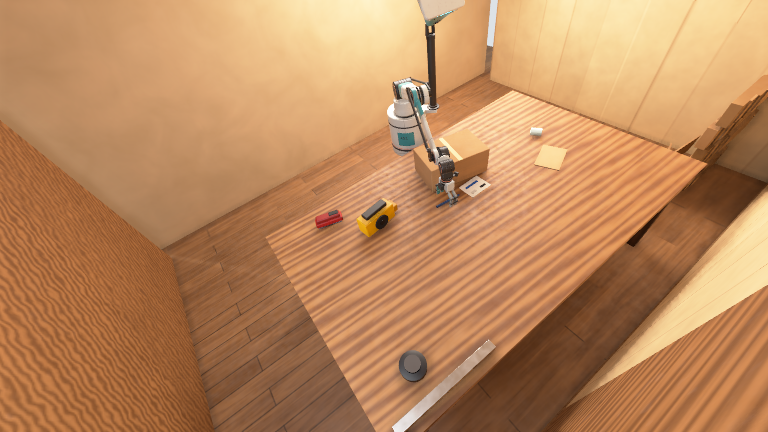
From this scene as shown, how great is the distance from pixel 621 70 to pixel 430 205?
2.553 meters

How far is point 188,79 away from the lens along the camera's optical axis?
241.5cm

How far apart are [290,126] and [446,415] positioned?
110.43 inches

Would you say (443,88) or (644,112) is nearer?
(644,112)

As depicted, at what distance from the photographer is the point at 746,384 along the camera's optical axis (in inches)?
14.89

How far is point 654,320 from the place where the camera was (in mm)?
1501

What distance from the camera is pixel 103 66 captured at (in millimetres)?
2098

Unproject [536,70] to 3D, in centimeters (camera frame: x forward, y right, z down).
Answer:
(357.6, 178.1, -170.0)

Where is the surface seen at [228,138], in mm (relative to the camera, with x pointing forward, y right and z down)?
(2841, -1443, -719)

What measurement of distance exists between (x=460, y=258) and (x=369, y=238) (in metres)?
0.529

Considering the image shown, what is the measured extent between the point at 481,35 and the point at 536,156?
2.728 metres

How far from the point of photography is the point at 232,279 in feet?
8.823

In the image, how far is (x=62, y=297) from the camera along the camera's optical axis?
1.465m

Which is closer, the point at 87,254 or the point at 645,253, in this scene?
the point at 87,254

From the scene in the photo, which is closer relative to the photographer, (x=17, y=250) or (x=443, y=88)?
(x=17, y=250)

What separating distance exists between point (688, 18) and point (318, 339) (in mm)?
3704

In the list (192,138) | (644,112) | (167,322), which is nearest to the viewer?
(167,322)

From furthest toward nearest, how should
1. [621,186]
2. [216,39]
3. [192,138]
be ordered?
1. [192,138]
2. [216,39]
3. [621,186]

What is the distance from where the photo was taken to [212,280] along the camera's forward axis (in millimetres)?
2717

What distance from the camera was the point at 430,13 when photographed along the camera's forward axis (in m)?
1.653

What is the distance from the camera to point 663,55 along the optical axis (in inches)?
101.64

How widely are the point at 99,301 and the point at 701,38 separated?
444.7cm

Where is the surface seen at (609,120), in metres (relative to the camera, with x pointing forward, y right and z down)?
(3.210, 2.365, -1.001)
